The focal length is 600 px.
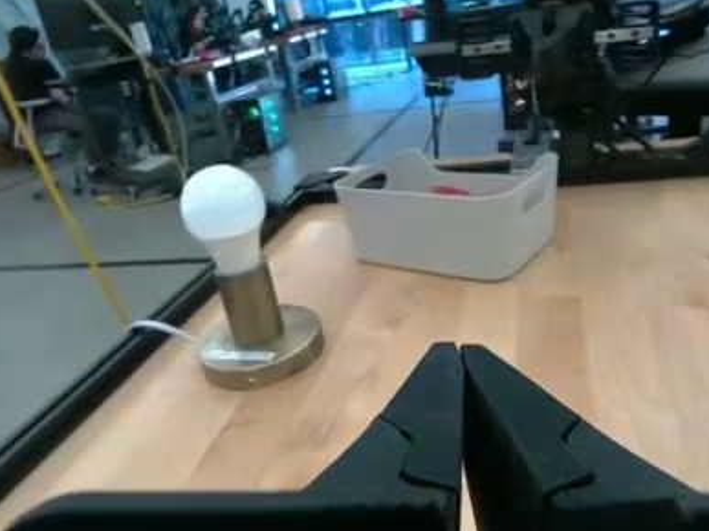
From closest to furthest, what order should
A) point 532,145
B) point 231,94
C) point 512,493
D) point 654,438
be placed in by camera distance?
point 512,493 < point 654,438 < point 532,145 < point 231,94

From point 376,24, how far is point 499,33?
4.634 meters

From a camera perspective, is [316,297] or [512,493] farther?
[316,297]

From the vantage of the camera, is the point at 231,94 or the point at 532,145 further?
the point at 231,94

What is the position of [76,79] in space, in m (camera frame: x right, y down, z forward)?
(-1.713, -1.151, 3.779)

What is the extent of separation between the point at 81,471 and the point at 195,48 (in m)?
4.476

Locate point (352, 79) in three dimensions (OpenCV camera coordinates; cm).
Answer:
(-0.6, -156.4, 498.8)

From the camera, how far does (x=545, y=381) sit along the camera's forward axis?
39.0 centimetres

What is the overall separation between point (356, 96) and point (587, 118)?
4.569 metres

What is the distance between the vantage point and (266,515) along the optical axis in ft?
0.118

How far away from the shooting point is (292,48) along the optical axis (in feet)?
16.061

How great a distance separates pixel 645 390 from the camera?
360mm

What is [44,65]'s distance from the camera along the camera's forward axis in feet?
13.024

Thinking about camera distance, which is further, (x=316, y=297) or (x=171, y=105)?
(x=171, y=105)

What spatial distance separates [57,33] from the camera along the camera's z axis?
3681 millimetres

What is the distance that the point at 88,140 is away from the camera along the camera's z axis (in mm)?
3987

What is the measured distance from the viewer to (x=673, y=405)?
344 millimetres

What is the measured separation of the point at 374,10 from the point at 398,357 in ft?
15.889

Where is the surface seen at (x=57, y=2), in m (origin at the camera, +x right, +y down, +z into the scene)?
(-1.765, -1.572, 3.648)

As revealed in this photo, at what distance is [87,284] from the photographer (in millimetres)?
2963

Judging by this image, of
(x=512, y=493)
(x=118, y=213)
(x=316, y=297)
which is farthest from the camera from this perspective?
(x=118, y=213)

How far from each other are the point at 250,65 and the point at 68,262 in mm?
2266

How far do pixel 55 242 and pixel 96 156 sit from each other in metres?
0.697
